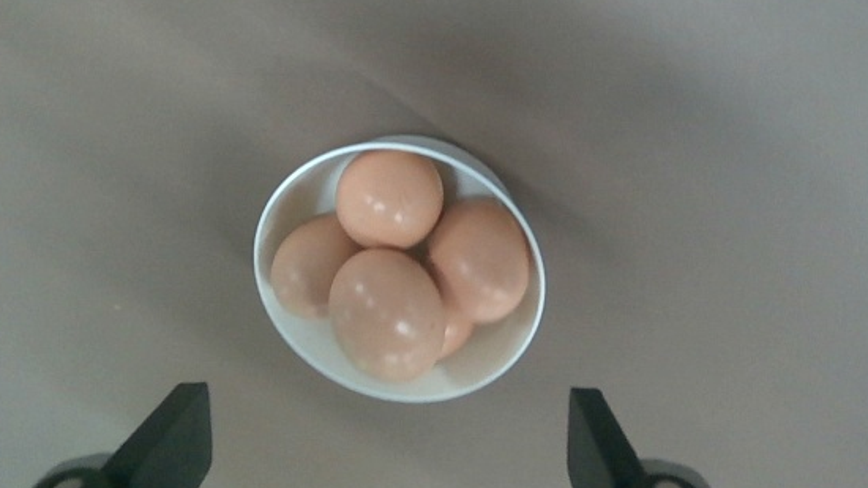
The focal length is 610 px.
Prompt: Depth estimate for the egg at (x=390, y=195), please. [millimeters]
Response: 226 millimeters

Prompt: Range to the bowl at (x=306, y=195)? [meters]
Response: 0.255 meters

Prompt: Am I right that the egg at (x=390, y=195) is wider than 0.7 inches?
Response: yes

